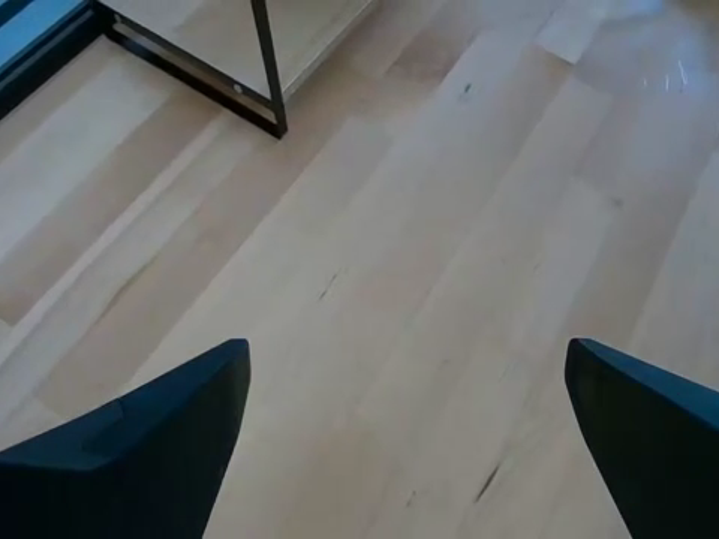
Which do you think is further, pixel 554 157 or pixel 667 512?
pixel 554 157

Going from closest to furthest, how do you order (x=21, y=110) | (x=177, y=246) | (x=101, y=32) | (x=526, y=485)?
(x=526, y=485) → (x=177, y=246) → (x=21, y=110) → (x=101, y=32)

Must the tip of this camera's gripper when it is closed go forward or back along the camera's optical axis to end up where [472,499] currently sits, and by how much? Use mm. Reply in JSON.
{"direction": "forward", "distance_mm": 201}

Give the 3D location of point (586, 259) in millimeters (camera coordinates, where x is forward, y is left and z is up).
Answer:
(377, -177, 8)

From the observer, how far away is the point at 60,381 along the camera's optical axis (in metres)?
0.33

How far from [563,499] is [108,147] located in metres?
0.43

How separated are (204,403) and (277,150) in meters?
0.35

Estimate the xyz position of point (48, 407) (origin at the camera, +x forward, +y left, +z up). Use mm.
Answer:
(321, 208, -93)

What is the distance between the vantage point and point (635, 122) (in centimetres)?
43.1

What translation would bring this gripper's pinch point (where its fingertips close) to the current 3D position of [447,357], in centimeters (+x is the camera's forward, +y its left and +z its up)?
(23.5, -5.2, -4.2)

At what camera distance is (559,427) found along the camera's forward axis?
1.079 feet

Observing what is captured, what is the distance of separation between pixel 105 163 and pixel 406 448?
1.056ft

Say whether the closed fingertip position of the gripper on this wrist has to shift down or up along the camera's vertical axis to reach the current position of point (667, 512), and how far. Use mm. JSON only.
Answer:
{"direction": "down", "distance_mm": 18}

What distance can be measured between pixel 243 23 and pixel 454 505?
0.40 m

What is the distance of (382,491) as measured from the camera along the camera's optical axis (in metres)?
0.31

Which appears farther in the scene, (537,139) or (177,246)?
(537,139)

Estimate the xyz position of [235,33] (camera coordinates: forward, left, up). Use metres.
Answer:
(0.392, 0.100, 0.191)

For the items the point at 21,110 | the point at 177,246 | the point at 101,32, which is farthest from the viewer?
the point at 101,32

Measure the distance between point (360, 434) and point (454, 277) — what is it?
0.440ft

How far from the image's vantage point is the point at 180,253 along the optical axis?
1.200 feet

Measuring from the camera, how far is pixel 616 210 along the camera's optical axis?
1.298 ft

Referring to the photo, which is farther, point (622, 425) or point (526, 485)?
point (526, 485)

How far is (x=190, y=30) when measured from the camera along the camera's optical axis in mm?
391

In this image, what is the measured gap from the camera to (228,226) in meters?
0.38

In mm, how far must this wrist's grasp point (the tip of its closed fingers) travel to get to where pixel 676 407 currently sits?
53

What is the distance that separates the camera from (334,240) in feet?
1.23

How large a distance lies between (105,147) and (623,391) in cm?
42.3
